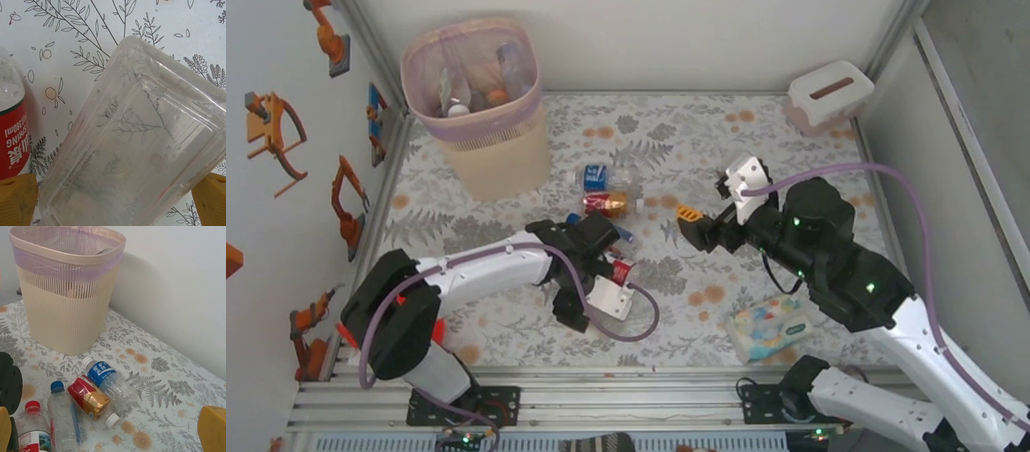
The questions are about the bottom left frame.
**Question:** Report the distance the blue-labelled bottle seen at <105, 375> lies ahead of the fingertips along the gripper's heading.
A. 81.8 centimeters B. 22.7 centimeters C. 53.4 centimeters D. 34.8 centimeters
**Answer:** D

